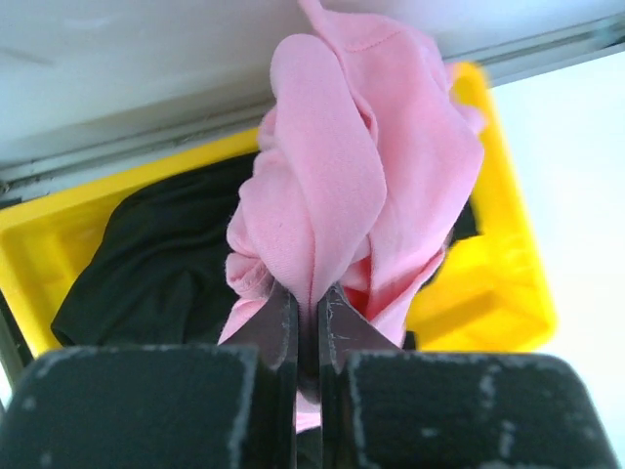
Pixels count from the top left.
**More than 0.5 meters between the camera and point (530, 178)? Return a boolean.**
False

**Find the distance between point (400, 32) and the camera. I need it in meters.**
Around 0.15 meters

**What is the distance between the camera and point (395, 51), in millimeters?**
Around 152 millimeters

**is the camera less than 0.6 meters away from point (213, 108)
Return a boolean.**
True

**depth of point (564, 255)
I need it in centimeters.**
Around 39 centimeters

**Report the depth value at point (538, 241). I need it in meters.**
Around 0.38 meters

